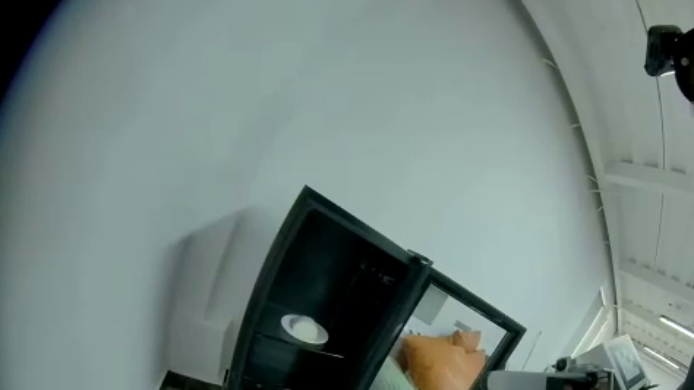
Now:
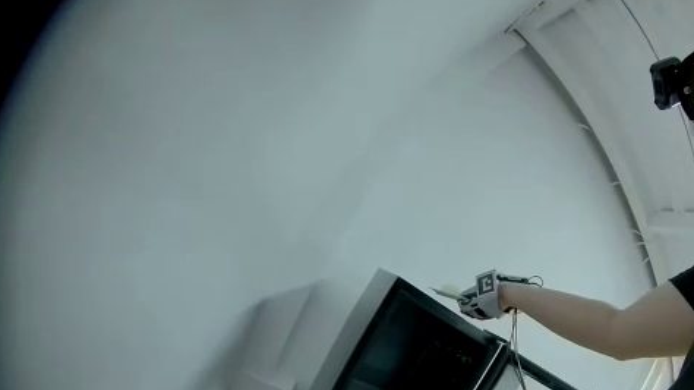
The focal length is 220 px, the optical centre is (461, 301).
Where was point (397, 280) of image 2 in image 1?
[306, 191]
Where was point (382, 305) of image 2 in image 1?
[292, 218]
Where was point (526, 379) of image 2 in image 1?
[449, 299]
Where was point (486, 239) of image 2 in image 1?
[426, 166]
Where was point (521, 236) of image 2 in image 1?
[466, 166]
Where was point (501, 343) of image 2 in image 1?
[424, 263]
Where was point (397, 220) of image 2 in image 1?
[327, 142]
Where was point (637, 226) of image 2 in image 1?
[594, 173]
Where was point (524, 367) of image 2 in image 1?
[448, 288]
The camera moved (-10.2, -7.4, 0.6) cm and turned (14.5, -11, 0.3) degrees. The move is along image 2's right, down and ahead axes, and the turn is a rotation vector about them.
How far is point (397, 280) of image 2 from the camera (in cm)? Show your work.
Match in image 1: (306, 191)
Lens distortion: too large to triangulate
Depth ≈ 47.2 cm
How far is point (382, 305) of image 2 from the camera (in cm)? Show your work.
Match in image 1: (292, 218)
Lens distortion: too large to triangulate
Depth ≈ 46.8 cm
